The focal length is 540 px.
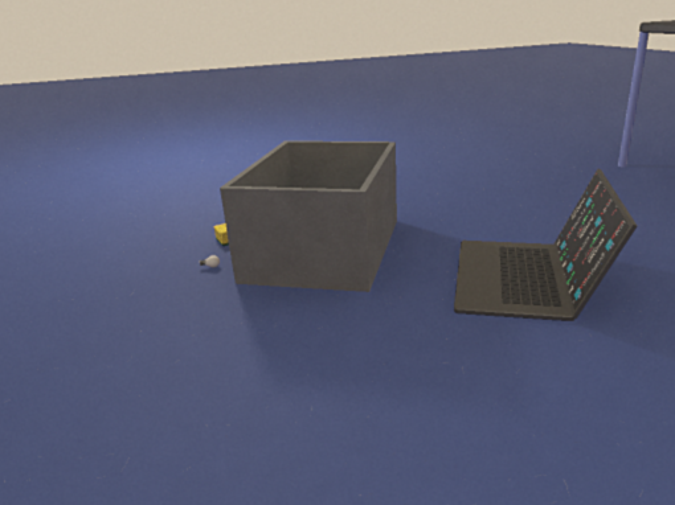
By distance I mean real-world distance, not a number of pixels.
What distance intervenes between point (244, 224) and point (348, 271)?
23.7 cm

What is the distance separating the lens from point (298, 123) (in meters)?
2.75

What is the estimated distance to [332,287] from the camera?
1.14 metres

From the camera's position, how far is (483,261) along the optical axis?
47.02 inches

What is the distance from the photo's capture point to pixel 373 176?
112.1cm

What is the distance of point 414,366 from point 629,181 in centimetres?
118.9

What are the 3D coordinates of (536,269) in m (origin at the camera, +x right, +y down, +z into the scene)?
(0.432, 0.035, 1.141)

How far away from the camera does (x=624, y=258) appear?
1.19 m

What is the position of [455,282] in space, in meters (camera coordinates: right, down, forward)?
(0.255, 0.063, 1.139)

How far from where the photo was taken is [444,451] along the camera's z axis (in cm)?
71.6

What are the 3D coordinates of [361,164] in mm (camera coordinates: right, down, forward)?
(66, -232, 1417)

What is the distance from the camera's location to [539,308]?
1.00 m

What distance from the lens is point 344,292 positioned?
113.0 centimetres

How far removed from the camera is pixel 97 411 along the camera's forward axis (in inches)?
33.32

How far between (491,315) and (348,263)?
0.997ft

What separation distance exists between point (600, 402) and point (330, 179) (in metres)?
0.90

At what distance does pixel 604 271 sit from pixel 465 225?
53.0 centimetres
